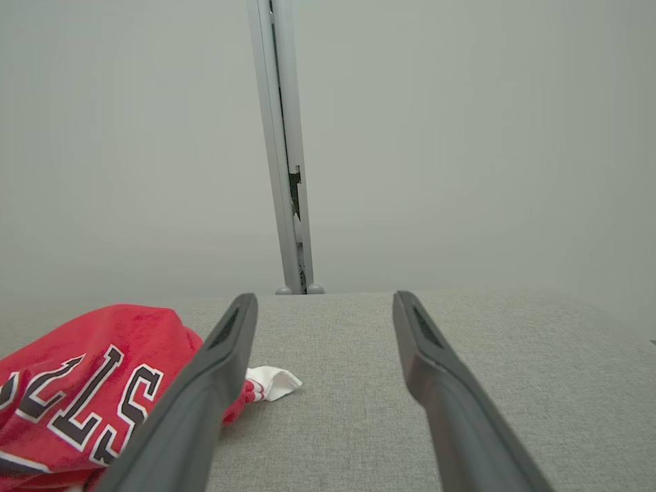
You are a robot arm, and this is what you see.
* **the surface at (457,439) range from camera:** 6.4cm
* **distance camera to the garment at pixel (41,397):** 17.8cm
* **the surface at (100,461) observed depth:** 18.1cm
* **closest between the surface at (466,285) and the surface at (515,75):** The surface at (515,75)
